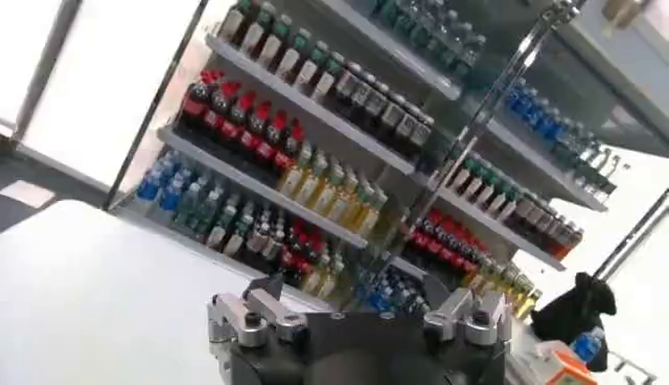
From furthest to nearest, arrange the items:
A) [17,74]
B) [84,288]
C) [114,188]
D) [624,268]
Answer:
[624,268] > [17,74] > [114,188] > [84,288]

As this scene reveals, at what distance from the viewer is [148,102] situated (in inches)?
67.72

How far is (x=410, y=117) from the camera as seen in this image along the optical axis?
4.441 feet

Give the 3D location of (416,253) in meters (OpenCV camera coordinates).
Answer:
(0.362, 0.253, 1.541)

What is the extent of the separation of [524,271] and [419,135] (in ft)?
3.696

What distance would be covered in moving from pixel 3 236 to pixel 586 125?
6.995 ft

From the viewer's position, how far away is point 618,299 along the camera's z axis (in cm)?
284.1

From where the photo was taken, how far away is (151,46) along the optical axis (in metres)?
1.642

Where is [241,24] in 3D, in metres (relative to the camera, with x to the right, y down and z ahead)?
(-0.317, -0.584, 1.163)

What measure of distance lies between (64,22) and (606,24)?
7.257ft

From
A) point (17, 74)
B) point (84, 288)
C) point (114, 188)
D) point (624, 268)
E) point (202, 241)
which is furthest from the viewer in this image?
point (624, 268)

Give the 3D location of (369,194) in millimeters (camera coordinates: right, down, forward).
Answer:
(136, -12, 1388)

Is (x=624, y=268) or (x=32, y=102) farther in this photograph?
(x=624, y=268)

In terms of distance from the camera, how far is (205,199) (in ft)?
4.209

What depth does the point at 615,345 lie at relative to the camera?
115.79 inches

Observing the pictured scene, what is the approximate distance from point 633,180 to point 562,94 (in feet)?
4.346

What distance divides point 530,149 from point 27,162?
241.7cm

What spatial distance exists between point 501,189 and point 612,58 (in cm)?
62.1

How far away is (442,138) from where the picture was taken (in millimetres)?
1324

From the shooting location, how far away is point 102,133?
1.740 meters

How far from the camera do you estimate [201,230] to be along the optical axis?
4.289ft

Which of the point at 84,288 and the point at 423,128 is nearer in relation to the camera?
the point at 84,288
